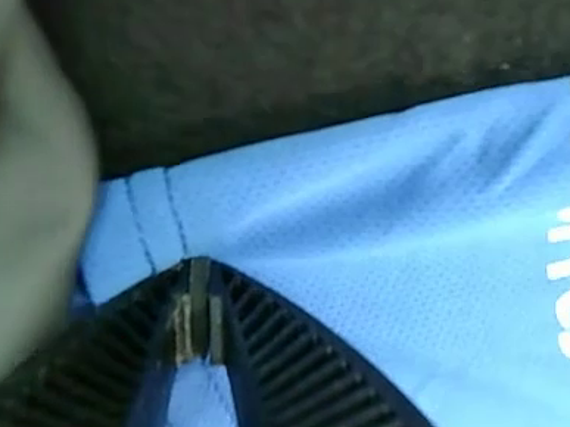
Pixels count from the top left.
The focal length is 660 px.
what is distance between the spot at (92, 276) and the spot at (89, 367)
Report lengths in cm.
3.3
what is distance between the spot at (283, 228) and the spot at (324, 292)
Report lengths in cm.
1.7
Estimate the distance between the camera and the spot at (324, 292). Report lengths in cm.
13.9
I need to know which of the spot at (237, 311) and the spot at (364, 330) is farther from the camera.
spot at (364, 330)
